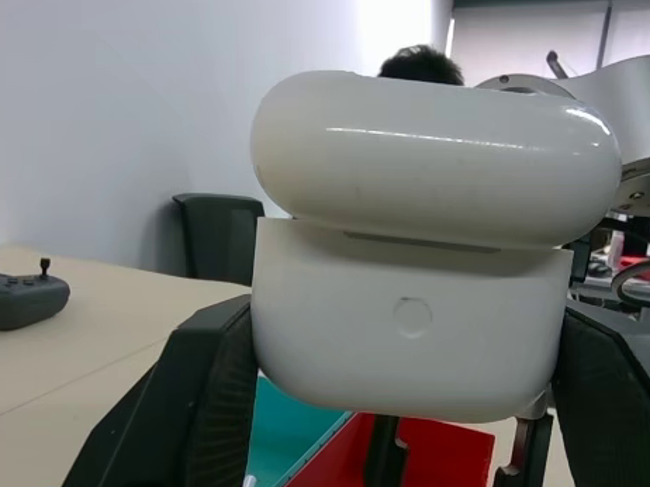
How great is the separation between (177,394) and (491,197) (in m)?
0.047

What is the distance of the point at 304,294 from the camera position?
0.087m

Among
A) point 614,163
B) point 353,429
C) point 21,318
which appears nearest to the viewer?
point 614,163

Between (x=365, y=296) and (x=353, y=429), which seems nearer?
(x=365, y=296)

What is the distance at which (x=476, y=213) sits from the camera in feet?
0.246

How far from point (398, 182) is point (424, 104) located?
0.011 meters

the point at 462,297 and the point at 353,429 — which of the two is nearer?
the point at 462,297

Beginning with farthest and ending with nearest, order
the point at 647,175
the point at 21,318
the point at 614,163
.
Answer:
the point at 21,318 → the point at 647,175 → the point at 614,163

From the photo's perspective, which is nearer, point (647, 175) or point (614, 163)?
point (614, 163)

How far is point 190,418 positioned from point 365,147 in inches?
1.59

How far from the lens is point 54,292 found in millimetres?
559

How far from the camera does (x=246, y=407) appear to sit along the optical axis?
0.086 metres

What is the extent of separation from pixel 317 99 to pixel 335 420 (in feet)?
0.927

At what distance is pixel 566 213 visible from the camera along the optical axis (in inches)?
2.92

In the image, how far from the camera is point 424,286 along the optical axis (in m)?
0.084

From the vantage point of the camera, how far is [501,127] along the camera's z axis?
0.074 metres

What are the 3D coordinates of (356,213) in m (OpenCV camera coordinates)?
(0.004, -0.004, 0.078)

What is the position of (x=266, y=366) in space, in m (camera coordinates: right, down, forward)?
(-0.009, 0.020, 0.091)

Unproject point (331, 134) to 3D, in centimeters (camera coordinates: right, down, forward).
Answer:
(0.1, -1.4, 7.5)

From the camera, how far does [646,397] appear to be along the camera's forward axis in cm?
6.2

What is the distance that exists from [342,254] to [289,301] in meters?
0.011

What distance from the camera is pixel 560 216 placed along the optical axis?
7.4 cm

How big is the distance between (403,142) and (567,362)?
45 millimetres
